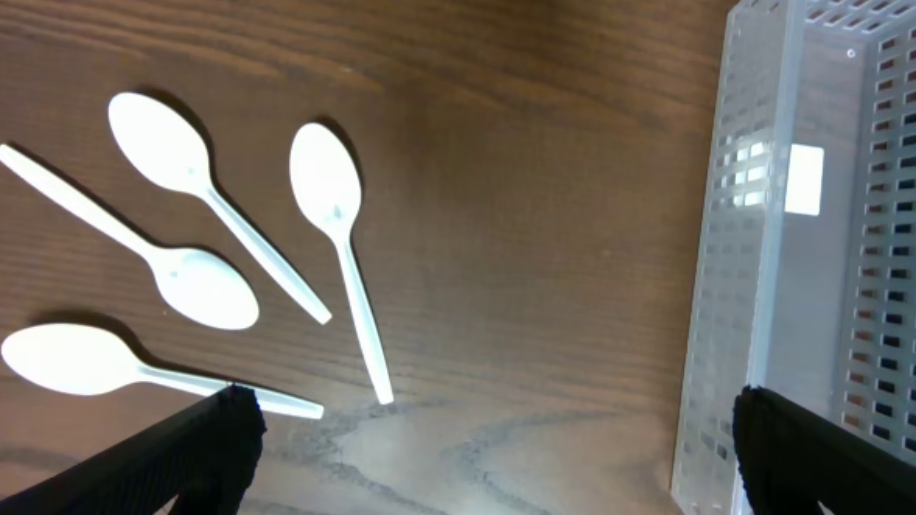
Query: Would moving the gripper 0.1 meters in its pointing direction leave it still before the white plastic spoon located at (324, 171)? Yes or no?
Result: yes
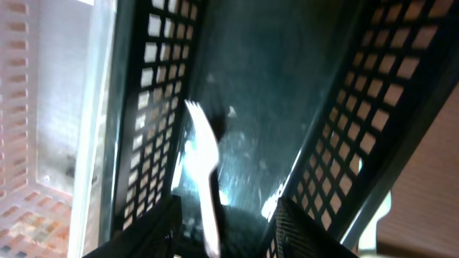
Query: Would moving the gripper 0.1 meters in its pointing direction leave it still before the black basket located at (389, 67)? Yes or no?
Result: no
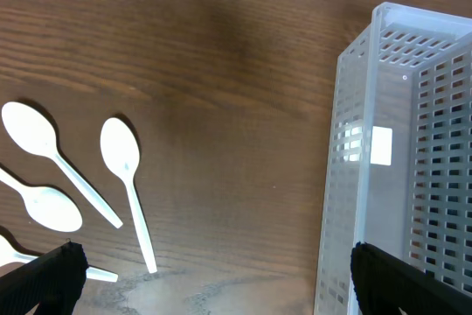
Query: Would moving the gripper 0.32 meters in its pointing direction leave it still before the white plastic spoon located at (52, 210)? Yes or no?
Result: no
